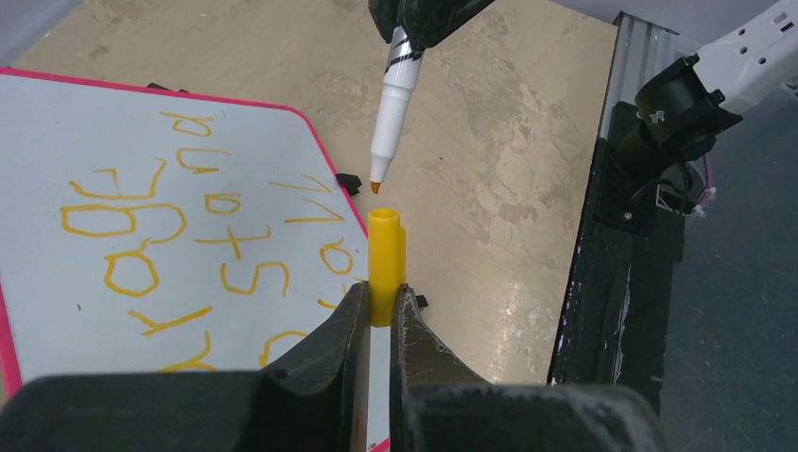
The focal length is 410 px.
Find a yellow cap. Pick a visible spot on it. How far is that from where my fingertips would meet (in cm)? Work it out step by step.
Where the fingertips would meet: pixel (383, 296), depth ≈ 14.8 cm
Yellow cap: pixel (386, 231), depth ≈ 13.5 cm
Ahead = object depth - fingertip depth = 13.5 - 14.8 = -1.3 cm
Right of the fingertips ≈ 0.2 cm
Down from the fingertips ≈ -2.4 cm
Total distance = √(ahead² + right² + down²) = √((-1.3)² + 0.2² + (-2.4)²) = 2.7 cm
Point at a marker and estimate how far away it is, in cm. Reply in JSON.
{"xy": [403, 66], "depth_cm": 11.4}
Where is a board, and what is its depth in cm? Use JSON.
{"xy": [183, 251], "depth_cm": 28.7}
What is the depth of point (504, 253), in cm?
45.9
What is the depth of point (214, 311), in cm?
27.7
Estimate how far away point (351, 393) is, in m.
0.07
